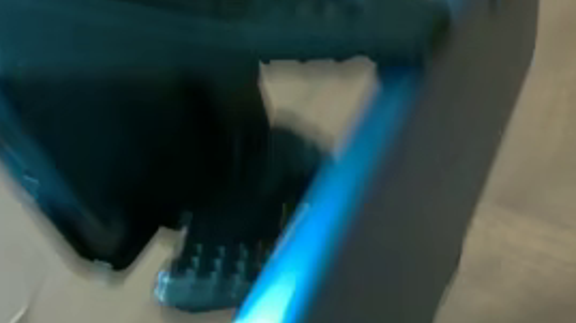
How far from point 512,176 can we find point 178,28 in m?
0.401

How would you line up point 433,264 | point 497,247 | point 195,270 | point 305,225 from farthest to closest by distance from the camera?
point 497,247 → point 195,270 → point 433,264 → point 305,225

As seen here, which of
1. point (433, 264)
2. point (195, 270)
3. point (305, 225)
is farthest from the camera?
point (195, 270)

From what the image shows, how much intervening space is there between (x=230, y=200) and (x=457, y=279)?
286 millimetres

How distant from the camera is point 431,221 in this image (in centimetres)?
14.4

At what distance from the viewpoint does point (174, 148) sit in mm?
196

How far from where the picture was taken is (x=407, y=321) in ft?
0.473

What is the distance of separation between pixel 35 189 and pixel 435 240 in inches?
3.68

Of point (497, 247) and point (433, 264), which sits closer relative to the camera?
point (433, 264)

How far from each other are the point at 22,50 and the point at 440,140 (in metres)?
0.076

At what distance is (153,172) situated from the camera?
7.49 inches

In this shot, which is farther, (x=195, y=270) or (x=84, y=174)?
(x=195, y=270)

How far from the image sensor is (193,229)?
20.4cm

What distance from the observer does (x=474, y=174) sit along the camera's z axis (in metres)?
0.172

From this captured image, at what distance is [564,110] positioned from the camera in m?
0.478

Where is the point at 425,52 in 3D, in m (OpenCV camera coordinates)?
(0.023, -0.018, 0.115)

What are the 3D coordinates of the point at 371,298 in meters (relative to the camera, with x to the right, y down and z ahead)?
(0.015, 0.024, 0.121)

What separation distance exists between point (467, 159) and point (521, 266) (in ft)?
0.917

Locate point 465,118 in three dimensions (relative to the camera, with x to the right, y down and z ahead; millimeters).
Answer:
(39, -9, 148)

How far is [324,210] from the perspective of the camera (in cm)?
10.5

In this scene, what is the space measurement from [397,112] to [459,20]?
1.02 inches

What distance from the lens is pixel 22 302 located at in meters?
0.830
